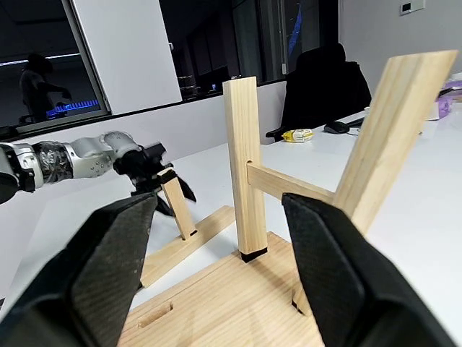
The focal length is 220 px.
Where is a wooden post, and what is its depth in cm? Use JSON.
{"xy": [241, 104], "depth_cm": 24.6}
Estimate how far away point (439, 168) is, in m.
0.438
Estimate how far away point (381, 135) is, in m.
0.127
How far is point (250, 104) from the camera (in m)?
0.251
